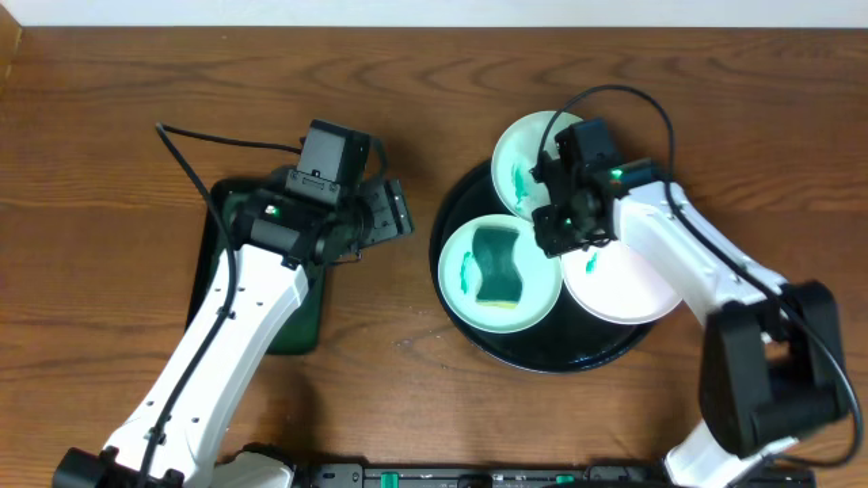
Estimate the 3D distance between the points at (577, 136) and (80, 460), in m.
0.559
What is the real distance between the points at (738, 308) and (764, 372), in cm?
5.0
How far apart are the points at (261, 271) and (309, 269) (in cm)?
4.5
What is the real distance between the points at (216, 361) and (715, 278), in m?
0.385
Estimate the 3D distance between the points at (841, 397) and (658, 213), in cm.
20.6
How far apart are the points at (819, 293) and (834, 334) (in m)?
0.033
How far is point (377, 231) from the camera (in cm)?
67.1
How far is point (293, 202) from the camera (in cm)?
51.5
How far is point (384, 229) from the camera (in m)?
0.668
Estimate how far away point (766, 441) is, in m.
0.468
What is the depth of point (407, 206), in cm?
68.3
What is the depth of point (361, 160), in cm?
57.7
